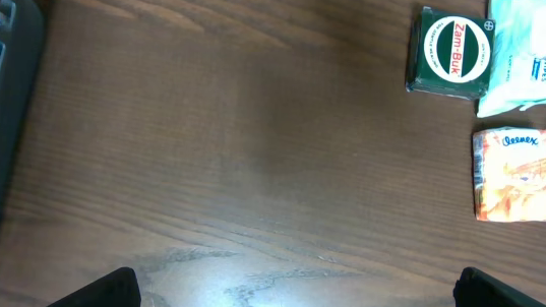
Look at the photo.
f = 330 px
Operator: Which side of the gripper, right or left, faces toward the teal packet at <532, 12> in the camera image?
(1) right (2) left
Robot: 1
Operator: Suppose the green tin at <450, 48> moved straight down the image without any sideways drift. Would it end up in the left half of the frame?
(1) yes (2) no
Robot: 2
